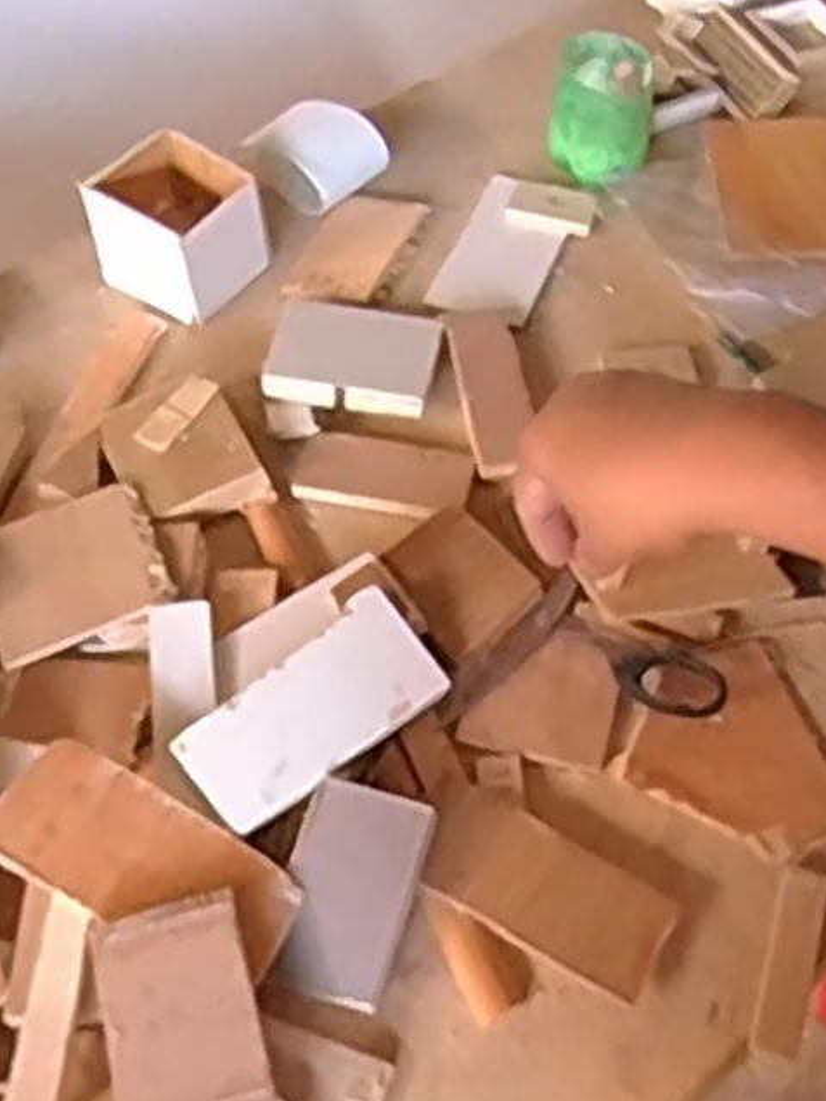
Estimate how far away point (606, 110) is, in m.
0.765
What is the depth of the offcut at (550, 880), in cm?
52.0
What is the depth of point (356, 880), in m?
0.494
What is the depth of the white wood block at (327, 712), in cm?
53.1
